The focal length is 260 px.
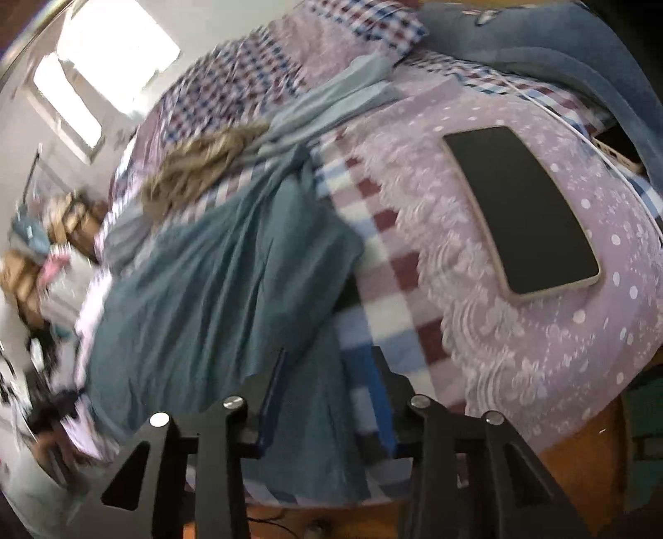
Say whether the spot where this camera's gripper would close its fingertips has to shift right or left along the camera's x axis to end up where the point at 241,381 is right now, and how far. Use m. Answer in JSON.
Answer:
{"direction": "left", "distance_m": 0.054}

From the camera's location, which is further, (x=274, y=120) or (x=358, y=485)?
(x=274, y=120)

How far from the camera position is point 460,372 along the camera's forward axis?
4.66 inches

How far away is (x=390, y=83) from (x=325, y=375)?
1.782ft

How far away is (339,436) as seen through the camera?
11.6cm

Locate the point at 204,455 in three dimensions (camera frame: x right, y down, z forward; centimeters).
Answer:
(-3.3, 4.4, 5.1)

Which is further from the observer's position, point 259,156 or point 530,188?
point 259,156

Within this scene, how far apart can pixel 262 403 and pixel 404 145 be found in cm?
23.8

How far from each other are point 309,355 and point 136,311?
10.32 inches

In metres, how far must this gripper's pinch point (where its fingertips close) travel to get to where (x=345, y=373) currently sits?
0.017

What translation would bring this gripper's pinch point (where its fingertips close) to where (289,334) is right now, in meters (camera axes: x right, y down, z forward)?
(-0.022, -0.010, 0.013)

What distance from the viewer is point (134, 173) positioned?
0.742 m

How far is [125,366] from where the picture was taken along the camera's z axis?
9.30 inches

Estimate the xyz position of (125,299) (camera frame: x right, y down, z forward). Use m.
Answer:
(-0.320, 0.019, 0.311)

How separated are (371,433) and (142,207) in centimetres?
74.3

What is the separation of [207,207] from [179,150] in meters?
0.209

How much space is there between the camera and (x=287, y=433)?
12.9cm

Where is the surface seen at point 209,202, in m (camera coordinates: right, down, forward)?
(-0.205, -0.149, 0.395)

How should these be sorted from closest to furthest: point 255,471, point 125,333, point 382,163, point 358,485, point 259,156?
point 358,485 → point 255,471 → point 382,163 → point 125,333 → point 259,156

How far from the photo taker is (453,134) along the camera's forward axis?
17.9cm

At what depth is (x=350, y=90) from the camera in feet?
1.265

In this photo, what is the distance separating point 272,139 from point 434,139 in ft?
1.070

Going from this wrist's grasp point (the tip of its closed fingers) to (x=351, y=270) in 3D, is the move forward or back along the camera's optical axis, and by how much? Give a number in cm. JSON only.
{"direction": "forward", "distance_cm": 2.9}

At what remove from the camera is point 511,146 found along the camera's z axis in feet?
0.485

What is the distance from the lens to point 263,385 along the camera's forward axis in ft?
0.286

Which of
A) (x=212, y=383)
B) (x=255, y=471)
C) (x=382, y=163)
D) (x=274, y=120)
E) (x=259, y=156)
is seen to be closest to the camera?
(x=255, y=471)

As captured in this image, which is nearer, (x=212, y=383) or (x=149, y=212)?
(x=212, y=383)
